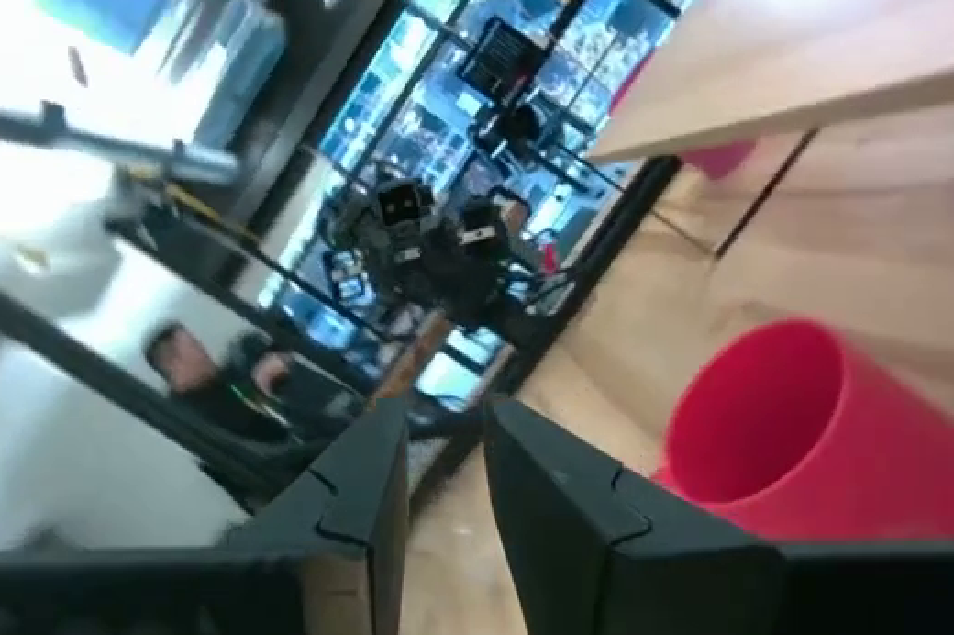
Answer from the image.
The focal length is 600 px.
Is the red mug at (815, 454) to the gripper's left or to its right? Right.
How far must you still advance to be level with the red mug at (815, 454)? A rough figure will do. Roughly 3 in.
